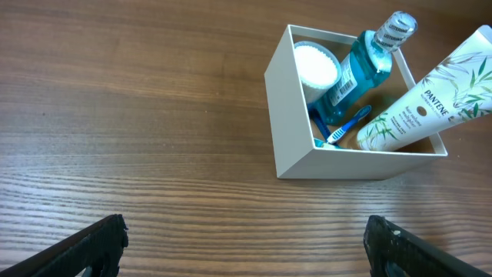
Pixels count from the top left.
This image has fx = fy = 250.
[request] In 3D, how far are the fingertips from the toothbrush @ (x=335, y=135) (centimeters)? Number only.
[reply] 31.0
[request] side-to-side offset of the Pantene tube from fingertips
[centimeters] Number only. Use signs: + is right.
[reply] 21.4
